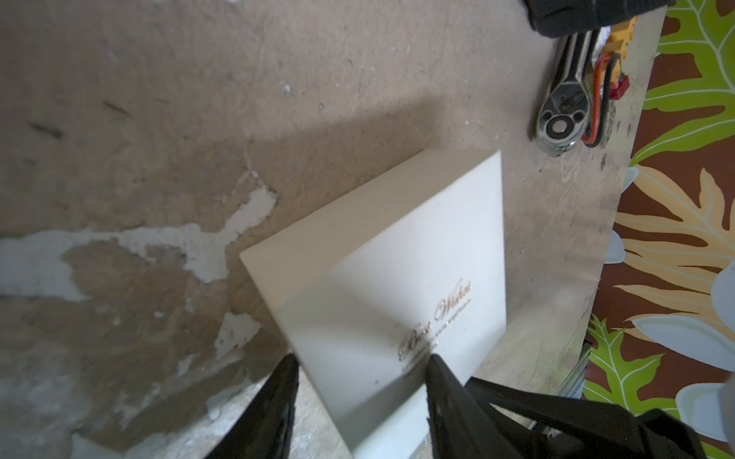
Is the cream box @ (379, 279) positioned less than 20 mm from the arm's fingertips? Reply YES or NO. NO.
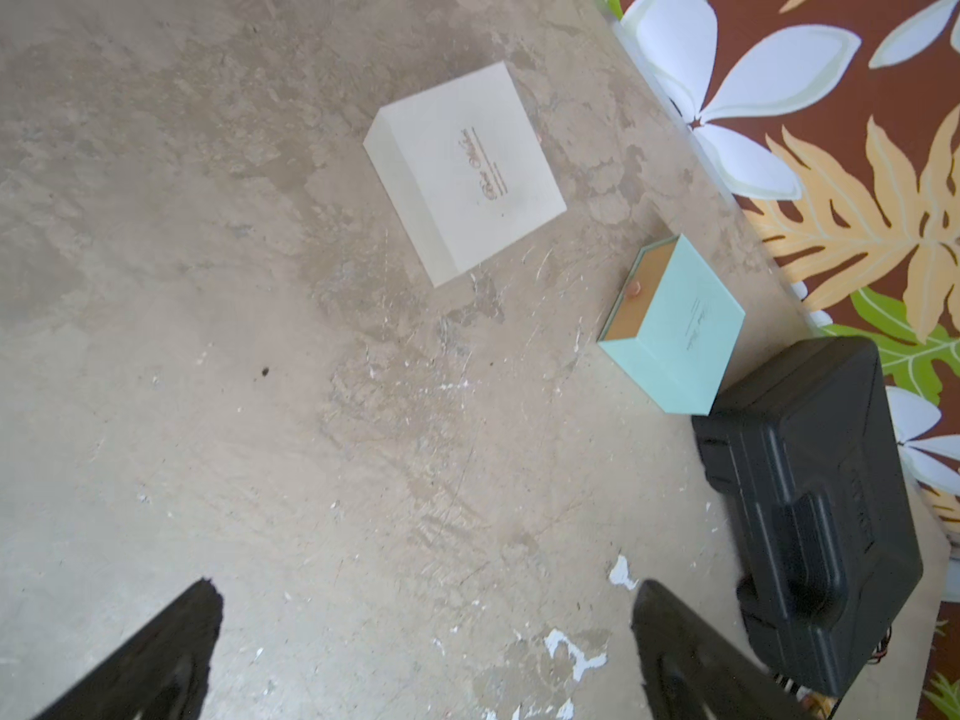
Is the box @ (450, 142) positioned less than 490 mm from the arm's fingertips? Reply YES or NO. YES.
